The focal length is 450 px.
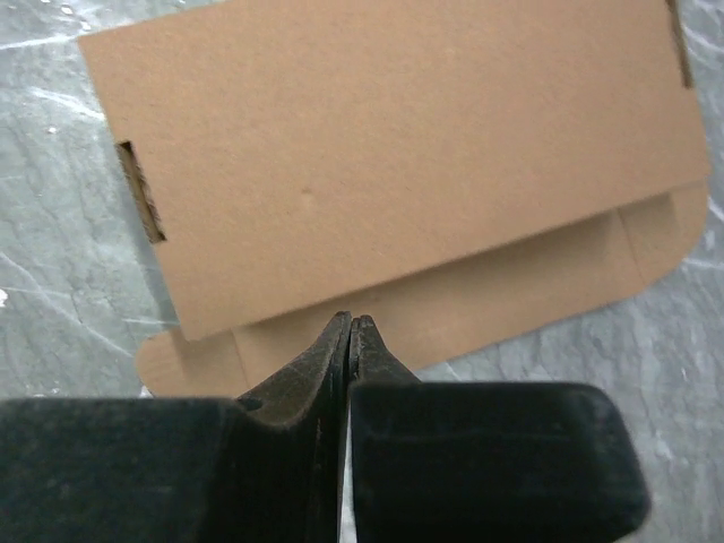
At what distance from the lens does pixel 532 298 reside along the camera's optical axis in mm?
202

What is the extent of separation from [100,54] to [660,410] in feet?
0.89

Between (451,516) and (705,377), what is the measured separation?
24.8 centimetres

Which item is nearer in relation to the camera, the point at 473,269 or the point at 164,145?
the point at 164,145

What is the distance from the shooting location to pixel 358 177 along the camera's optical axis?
134 millimetres

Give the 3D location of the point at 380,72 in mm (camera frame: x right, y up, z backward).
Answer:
(3, 58, -132)

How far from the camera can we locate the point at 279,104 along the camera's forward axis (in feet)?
0.42

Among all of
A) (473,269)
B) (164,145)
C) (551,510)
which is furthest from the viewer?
(473,269)

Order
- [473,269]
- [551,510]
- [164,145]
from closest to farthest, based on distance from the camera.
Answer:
[551,510] < [164,145] < [473,269]

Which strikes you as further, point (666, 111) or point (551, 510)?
point (666, 111)

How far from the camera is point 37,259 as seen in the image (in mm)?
173

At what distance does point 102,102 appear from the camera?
4.82 inches

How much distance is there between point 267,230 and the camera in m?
0.13

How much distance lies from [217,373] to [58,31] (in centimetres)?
14.5

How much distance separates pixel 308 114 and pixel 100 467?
0.380ft

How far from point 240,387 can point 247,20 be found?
0.451 feet

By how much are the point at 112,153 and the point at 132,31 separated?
2.57 inches

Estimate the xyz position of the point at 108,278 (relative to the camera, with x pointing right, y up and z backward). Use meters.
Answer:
(-0.105, -0.004, -0.177)

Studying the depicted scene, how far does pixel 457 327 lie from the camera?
0.20 metres

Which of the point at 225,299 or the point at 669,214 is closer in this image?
the point at 225,299

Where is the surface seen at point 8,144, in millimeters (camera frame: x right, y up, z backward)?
(-138, 47, -168)

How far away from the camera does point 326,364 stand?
0.319ft

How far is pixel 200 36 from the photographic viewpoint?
0.12m
